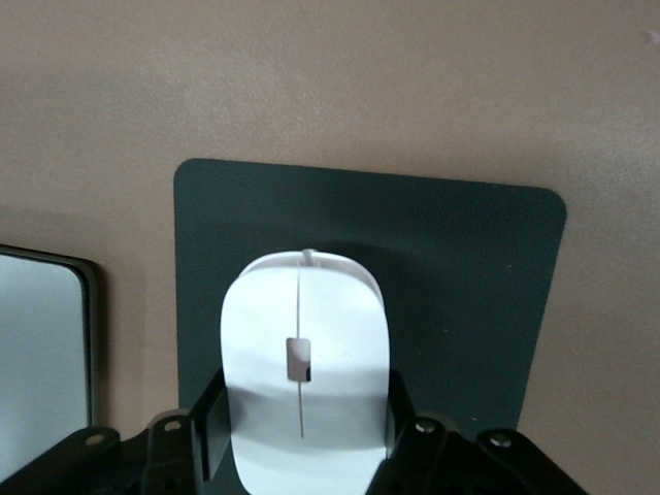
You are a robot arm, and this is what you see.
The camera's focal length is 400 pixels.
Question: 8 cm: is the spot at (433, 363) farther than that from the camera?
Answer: Yes

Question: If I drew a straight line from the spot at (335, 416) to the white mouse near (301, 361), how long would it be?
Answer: 2.5 cm

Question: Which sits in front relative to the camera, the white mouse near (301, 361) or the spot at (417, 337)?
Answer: The white mouse near (301, 361)

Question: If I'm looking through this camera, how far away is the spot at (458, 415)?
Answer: 18.4 cm

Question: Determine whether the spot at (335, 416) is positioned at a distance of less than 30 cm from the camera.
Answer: Yes

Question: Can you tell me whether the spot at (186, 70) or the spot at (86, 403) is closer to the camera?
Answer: The spot at (186, 70)

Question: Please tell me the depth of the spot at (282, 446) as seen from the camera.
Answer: 14.8 cm

